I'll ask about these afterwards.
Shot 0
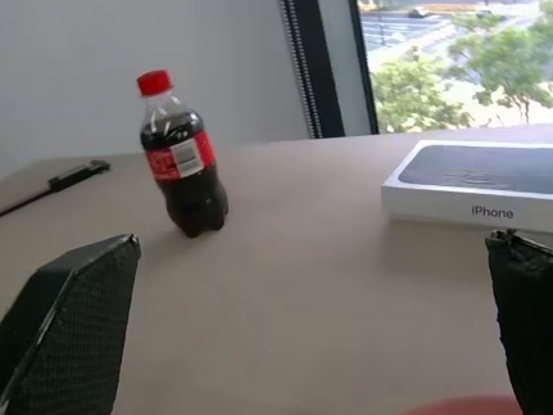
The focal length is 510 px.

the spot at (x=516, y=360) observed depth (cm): 8.8
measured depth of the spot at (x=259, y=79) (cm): 86.3
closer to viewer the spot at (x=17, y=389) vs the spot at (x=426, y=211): spot at (x=17, y=389)
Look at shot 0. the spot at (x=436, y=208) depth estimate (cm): 39.4
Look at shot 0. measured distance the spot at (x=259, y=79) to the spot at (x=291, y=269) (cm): 53.6
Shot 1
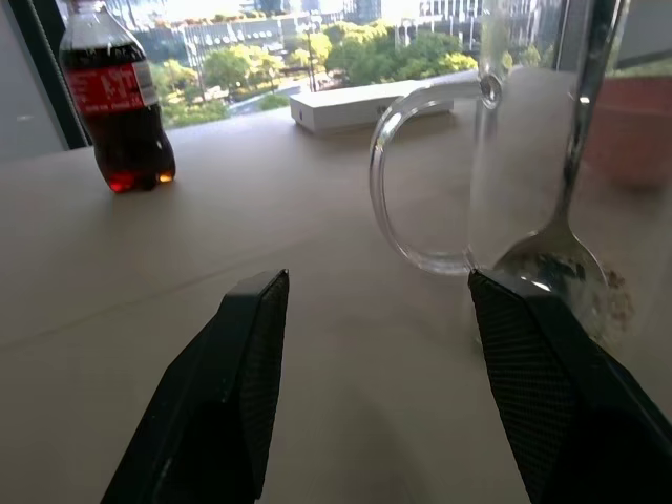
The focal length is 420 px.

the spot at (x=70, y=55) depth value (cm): 28.3
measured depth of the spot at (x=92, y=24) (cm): 28.2
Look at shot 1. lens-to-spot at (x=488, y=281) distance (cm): 9.3
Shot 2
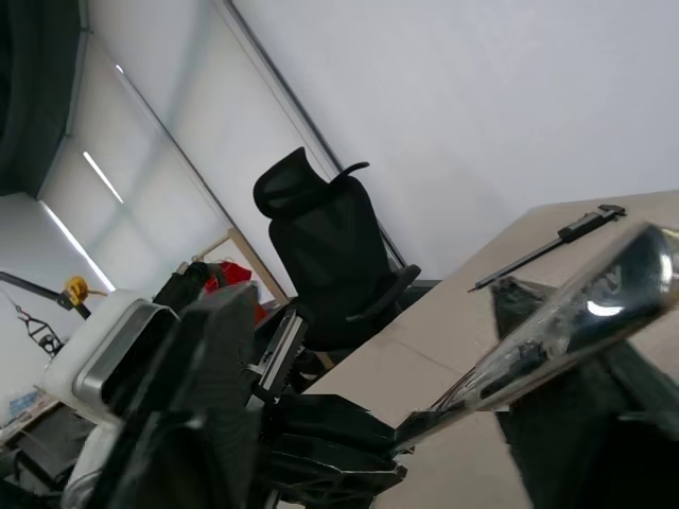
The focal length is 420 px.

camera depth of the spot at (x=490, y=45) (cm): 83.7
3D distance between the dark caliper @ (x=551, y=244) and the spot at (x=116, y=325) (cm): 58.1
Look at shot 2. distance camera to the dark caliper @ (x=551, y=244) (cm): 58.6
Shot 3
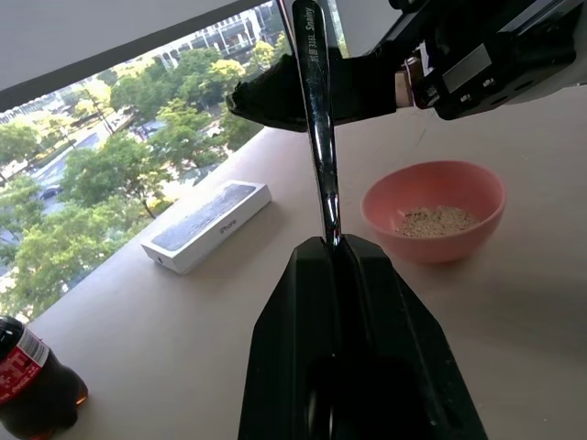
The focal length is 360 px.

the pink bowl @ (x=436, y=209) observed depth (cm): 36.9
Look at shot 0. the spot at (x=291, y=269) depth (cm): 39.8
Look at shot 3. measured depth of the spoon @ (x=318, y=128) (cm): 10.0
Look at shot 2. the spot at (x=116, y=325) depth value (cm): 15.3
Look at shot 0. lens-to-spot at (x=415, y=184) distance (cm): 40.6
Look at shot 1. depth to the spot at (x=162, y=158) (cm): 33.3
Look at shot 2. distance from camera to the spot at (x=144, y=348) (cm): 15.4
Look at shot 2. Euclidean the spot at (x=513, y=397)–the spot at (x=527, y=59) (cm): 90.3
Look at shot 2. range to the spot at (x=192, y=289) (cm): 18.8
